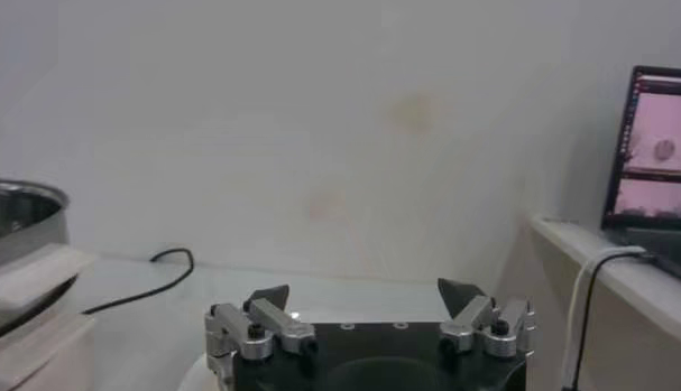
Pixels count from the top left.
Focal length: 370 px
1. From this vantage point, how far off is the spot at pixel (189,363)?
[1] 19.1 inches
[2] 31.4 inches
[1] 19.1 inches
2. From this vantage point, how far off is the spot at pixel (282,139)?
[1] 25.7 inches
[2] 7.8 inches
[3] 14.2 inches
[1] 25.7 inches
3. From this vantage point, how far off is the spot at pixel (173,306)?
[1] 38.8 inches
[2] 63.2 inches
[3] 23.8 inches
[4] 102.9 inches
[3] 23.8 inches
